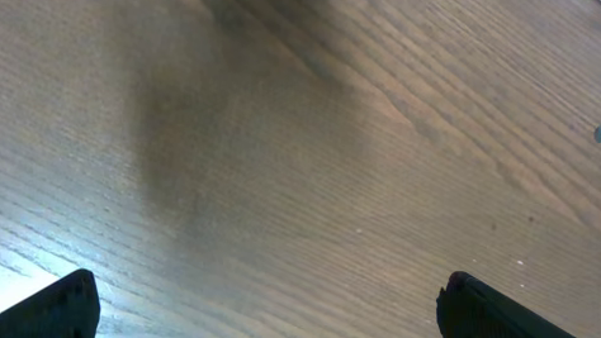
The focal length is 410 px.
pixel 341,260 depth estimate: 28 cm
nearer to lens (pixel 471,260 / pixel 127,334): Pixel 127,334
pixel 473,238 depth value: 32 cm
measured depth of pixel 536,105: 35 cm
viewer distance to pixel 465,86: 33 cm
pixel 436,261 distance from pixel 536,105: 16 cm
